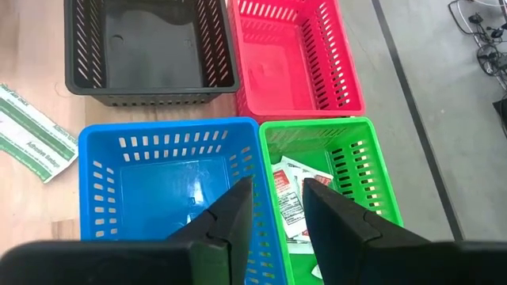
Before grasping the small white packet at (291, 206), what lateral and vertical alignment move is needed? Right 2.2 centimeters, down 7.3 centimeters.
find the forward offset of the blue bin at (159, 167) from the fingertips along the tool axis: 9.4 centimeters.
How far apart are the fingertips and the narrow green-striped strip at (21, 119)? 20.1 centimeters.
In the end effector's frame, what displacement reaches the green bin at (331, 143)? Right 6.7 centimeters, down 3.5 centimeters, forward 14.4 centimeters.
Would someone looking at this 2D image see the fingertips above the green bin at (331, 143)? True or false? False.
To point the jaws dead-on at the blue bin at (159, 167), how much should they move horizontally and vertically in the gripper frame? Left 8.7 centimeters, down 3.6 centimeters.
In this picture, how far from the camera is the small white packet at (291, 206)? 22.2 centimeters.
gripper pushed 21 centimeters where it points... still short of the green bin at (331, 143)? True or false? False.
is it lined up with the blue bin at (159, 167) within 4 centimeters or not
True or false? False.
